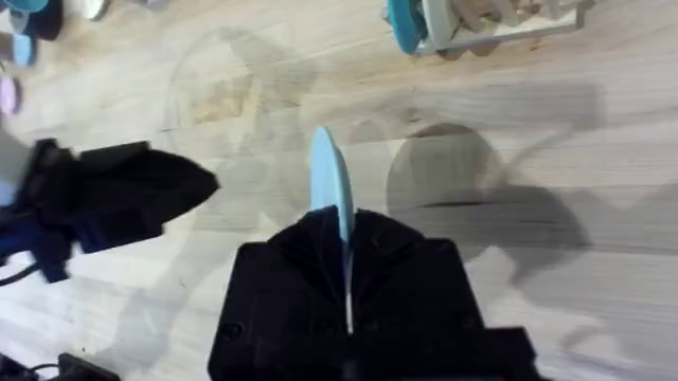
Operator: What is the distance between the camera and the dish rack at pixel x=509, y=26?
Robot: 27.8 centimetres from the camera.
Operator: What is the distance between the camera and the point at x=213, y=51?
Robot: 47.3 centimetres from the camera.
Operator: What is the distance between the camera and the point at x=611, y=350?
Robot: 26.4 centimetres from the camera.
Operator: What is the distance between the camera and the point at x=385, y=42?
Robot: 34.8 centimetres from the camera.
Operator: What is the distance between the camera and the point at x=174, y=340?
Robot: 53.9 centimetres from the camera.
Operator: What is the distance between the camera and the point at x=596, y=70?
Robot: 26.3 centimetres from the camera.
